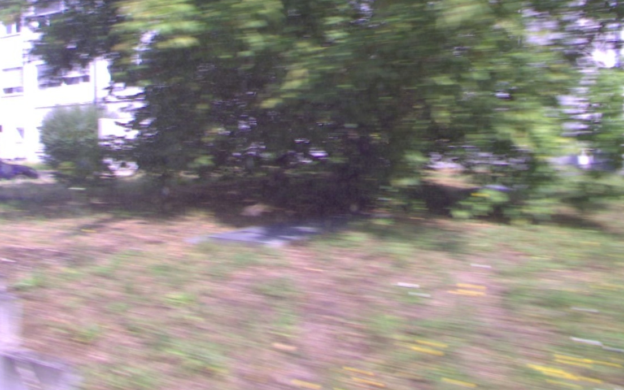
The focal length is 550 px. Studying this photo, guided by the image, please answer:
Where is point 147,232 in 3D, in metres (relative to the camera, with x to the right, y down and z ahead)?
(-1.47, 0.31, 5.05)

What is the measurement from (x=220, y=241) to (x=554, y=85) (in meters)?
3.92

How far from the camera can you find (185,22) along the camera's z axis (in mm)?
4673

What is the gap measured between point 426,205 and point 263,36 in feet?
8.57

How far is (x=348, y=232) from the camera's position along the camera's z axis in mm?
4934

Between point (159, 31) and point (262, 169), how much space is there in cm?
267

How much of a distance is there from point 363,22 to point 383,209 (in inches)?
101

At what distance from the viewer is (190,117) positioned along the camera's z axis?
5.83 metres

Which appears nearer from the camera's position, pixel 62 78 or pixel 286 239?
pixel 286 239

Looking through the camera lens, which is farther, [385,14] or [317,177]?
[317,177]

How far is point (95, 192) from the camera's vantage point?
8969 millimetres

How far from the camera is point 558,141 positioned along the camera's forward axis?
497 cm

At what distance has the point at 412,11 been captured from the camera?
323 centimetres

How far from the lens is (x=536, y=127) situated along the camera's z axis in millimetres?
5277

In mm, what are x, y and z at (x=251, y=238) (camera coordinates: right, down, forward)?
(-488, 333, 4522)

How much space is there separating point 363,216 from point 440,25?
8.13 feet

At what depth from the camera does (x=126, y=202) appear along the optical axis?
24.7ft

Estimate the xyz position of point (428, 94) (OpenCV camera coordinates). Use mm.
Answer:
(998, -826, 4664)

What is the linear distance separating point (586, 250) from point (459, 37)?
6.41 ft

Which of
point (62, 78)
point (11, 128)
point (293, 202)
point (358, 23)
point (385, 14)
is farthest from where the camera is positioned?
point (11, 128)

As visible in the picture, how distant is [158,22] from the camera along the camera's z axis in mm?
4766

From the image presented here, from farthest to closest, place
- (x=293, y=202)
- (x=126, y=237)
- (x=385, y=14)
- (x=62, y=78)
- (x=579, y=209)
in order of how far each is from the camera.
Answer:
(x=62, y=78)
(x=293, y=202)
(x=579, y=209)
(x=126, y=237)
(x=385, y=14)

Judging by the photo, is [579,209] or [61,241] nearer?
[61,241]
